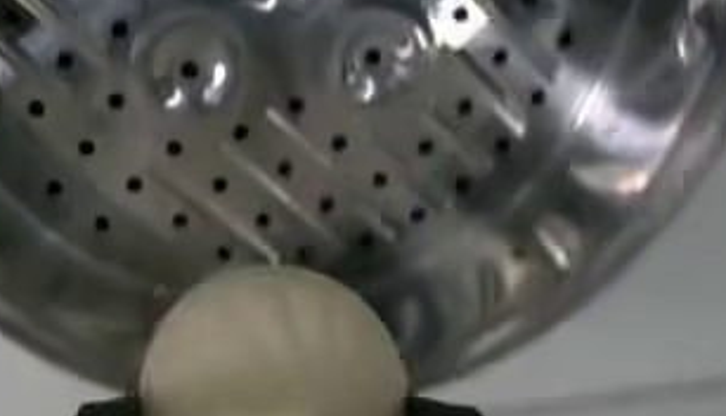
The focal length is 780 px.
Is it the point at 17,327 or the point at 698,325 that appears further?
the point at 698,325

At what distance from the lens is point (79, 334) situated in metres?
0.253

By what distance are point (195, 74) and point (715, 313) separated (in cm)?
43.1

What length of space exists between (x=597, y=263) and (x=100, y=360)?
176mm

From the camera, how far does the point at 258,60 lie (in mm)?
286

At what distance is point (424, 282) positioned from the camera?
0.323m

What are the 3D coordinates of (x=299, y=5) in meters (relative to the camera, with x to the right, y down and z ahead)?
(-0.024, -0.073, 0.282)

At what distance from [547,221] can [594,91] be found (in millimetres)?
52

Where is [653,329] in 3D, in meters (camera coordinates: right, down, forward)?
(0.196, 0.084, 0.567)

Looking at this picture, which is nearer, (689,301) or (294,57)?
(294,57)

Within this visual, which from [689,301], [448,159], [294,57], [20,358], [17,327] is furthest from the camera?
[689,301]

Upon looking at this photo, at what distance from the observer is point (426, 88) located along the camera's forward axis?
303 millimetres

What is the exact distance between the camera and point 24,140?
27.8 cm

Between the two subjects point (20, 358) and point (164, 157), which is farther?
point (20, 358)

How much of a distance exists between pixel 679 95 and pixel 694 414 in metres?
0.394

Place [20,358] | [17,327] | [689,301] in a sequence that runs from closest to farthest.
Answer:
[17,327]
[20,358]
[689,301]

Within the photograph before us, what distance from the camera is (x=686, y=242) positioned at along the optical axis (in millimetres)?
541

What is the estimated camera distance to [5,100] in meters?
0.271

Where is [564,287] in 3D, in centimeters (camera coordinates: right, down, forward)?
(7.0, 2.9, 29.1)

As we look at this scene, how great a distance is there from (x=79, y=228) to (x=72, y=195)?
0.014 m

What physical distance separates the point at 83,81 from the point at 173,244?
0.242 feet

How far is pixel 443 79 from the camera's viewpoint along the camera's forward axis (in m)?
0.303

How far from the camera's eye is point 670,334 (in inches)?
22.51
